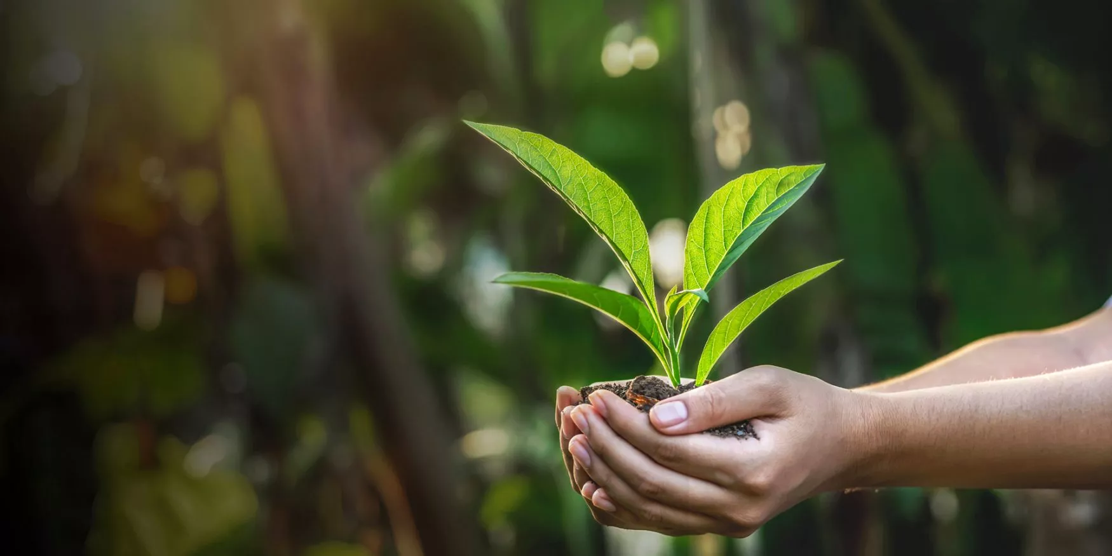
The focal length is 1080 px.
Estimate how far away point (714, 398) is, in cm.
56.4
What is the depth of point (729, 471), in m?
0.566
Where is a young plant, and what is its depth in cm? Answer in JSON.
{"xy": [630, 244], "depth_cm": 62.4}
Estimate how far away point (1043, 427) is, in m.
0.623
